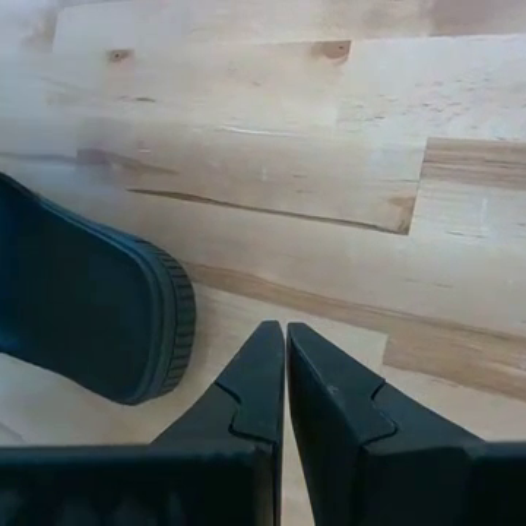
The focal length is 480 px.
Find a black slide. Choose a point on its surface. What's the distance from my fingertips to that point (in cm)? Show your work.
Where the fingertips would meet: pixel (296, 344), depth ≈ 10.9 cm
Black slide: pixel (38, 287), depth ≈ 27.5 cm
Ahead = object depth − fingertip depth = 27.5 − 10.9 = 16.6 cm
Right of the fingertips ≈ -13.3 cm
Down from the fingertips ≈ -0.4 cm
Straight-line distance = √(ahead² + right² + down²) = √(16.6² + (-13.3)² + (-0.4)²) = 21.3 cm
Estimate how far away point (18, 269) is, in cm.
28.5
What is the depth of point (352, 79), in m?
0.224
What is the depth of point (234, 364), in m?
0.084
